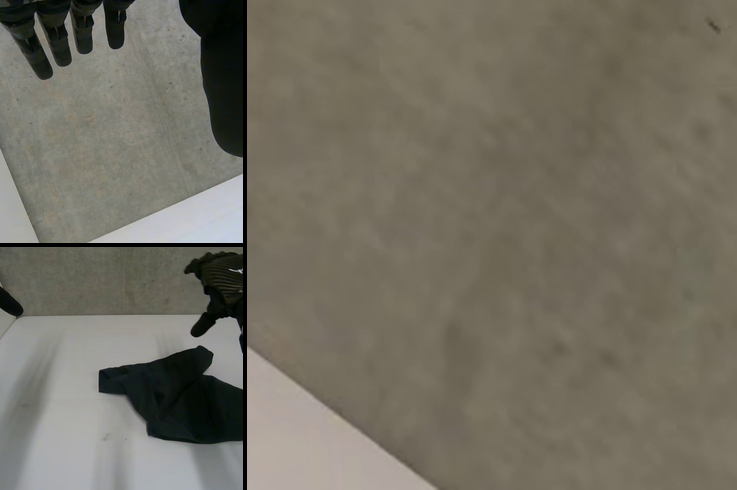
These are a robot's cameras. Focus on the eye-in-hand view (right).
Kindly provide the distance between the spot at (383, 474) and the spot at (378, 477). Measure in inches. Tell me briefly. Roughly 0.3 inches in a straight line.
Depth of the spot at (378, 477) from the viewer? Measure in inches. Tell me briefly. That's 28.7 inches.
Depth reading at the spot at (619, 365)? Measure in inches. Tell me briefly. Approximately 27.9 inches.
Could you check if the spot at (371, 286) is closer to the camera than 70 inches? (Y/N) Y
What distance separates the spot at (343, 177) from the camera? Measure in inches. Tell me briefly. I'd say 30.8 inches.
